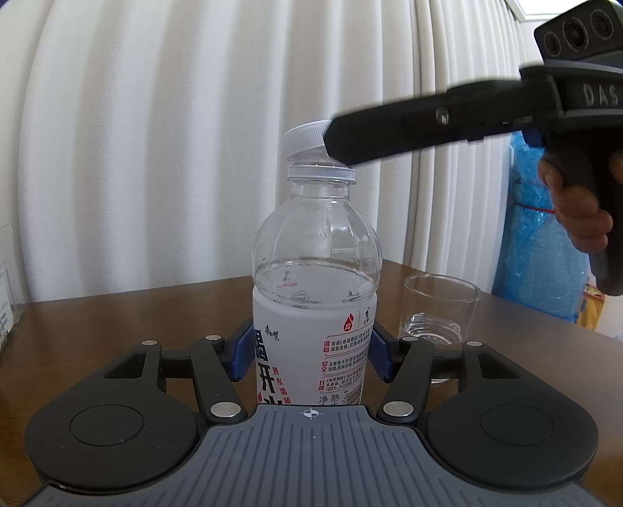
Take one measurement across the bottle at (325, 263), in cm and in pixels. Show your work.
Physical size ~ 5.6 cm
Edge pixels: (252, 261), (381, 265)
Size in pixels = sqrt((381 - 252)**2 + (265 - 261)**2) = 129 px
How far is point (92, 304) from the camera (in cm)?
34.0
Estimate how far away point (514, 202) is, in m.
1.11
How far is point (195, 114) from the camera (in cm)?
38.9
